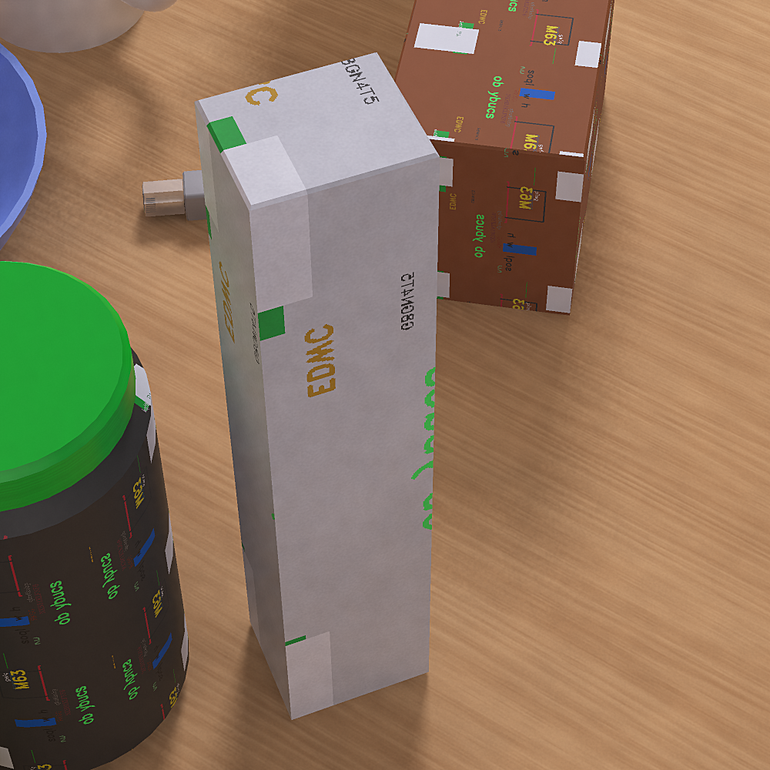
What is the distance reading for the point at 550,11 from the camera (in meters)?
0.682

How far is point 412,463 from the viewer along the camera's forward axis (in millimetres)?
517

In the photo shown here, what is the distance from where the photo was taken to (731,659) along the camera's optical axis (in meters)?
0.605

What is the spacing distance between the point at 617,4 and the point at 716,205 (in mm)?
119

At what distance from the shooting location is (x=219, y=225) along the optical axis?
0.462m

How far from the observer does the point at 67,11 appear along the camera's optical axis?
77.1cm

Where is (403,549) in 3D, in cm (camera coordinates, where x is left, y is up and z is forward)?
(-0.5, -4.6, 54.6)

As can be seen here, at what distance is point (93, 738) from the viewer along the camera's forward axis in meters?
0.563

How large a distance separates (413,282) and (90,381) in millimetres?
87

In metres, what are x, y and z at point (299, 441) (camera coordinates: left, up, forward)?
(0.021, -0.014, 0.492)

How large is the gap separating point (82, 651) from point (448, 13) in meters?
0.272

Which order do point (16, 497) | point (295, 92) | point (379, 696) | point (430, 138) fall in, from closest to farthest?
point (295, 92)
point (16, 497)
point (379, 696)
point (430, 138)

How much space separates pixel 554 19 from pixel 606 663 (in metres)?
0.225

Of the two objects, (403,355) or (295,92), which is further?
(403,355)

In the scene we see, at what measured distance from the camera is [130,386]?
1.621 feet

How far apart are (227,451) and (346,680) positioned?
10.5 centimetres

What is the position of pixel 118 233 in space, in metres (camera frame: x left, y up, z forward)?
(0.098, 0.055, 0.722)

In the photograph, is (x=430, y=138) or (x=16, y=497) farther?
(x=430, y=138)

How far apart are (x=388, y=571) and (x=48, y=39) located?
0.326 meters

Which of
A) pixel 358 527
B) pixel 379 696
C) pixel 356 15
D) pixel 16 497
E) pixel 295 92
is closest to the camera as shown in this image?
pixel 295 92

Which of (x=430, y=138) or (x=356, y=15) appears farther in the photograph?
(x=356, y=15)

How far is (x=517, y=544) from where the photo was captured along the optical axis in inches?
24.90

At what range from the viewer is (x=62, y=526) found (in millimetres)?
487
